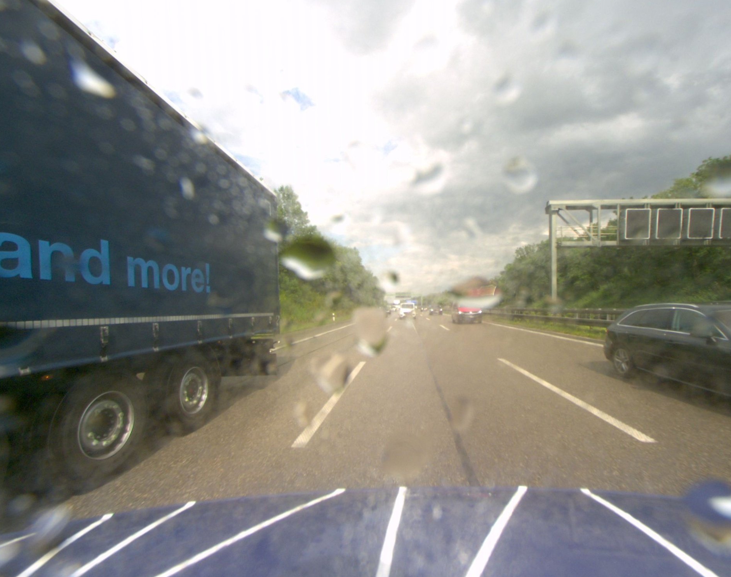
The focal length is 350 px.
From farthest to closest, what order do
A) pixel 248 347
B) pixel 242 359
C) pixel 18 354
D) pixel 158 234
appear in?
pixel 248 347 → pixel 242 359 → pixel 158 234 → pixel 18 354

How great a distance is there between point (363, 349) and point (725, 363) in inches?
427

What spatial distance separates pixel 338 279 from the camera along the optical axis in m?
71.0

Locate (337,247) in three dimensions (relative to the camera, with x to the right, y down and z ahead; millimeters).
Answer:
(-5079, -7824, 71039)

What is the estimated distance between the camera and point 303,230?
5444 centimetres

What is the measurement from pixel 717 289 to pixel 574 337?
1464 inches

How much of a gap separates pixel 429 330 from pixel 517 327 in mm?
5672

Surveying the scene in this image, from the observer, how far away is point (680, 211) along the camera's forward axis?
1955cm

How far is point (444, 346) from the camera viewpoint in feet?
43.6

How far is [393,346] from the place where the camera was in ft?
47.2

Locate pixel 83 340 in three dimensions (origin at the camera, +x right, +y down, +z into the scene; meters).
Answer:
(-2.32, 0.45, 3.20)

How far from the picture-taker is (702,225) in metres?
19.4

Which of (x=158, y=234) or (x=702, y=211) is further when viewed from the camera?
(x=702, y=211)

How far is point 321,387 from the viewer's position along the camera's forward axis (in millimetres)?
7364

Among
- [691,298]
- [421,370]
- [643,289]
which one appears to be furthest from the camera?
[643,289]

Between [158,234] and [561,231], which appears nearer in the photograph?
[158,234]

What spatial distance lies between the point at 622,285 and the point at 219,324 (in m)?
67.5

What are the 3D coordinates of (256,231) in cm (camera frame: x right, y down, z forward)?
(-191, -99, 669)

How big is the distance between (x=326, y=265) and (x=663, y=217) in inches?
2125

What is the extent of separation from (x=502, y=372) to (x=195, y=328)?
643cm

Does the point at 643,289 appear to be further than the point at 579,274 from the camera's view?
No

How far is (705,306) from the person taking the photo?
34433 millimetres

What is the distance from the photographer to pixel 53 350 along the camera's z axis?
2903 millimetres
